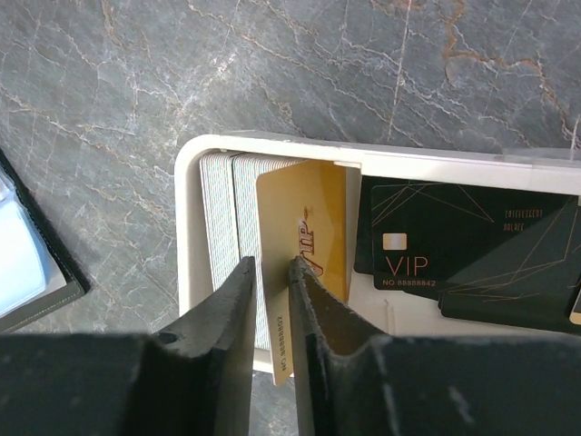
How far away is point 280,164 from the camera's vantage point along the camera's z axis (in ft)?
0.477

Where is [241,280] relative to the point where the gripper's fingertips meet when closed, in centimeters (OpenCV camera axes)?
(-0.7, 0.1, -3.4)

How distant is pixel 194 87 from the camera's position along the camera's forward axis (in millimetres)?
200

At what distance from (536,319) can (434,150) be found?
3.69 inches

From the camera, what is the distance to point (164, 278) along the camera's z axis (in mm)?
237

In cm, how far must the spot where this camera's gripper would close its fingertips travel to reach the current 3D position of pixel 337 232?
4.1

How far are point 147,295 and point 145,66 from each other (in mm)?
135

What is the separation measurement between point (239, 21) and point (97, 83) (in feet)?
0.282

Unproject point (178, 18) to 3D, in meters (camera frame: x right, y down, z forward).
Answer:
(-0.055, -0.098, 0.191)

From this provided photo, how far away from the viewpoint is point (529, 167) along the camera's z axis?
12.7 centimetres

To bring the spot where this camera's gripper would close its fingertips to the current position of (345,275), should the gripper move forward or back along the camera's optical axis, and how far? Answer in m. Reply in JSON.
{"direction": "forward", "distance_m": 0.043}

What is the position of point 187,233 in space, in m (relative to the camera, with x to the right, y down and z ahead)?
(-0.042, 0.006, 0.157)

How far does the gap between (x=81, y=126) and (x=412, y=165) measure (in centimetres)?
18.4

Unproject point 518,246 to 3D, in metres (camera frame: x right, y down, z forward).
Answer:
(0.103, 0.013, 0.180)

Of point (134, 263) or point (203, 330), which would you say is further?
point (134, 263)

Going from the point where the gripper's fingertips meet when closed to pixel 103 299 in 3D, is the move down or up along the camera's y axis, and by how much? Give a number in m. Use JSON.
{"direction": "down", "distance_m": 0.036}

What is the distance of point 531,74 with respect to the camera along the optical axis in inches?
6.73

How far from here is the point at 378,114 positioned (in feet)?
0.614

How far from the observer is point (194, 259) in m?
0.161

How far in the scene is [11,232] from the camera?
9.20 inches

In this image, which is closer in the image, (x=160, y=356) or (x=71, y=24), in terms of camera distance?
(x=160, y=356)

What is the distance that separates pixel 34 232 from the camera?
234 millimetres

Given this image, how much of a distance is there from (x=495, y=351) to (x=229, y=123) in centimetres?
18.5

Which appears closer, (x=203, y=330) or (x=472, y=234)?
(x=203, y=330)

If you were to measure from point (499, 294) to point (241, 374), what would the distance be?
5.97 inches

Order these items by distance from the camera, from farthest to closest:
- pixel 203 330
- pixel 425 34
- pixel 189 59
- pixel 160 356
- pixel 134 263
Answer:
pixel 134 263
pixel 189 59
pixel 425 34
pixel 203 330
pixel 160 356

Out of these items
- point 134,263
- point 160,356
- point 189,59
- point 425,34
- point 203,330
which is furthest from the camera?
point 134,263
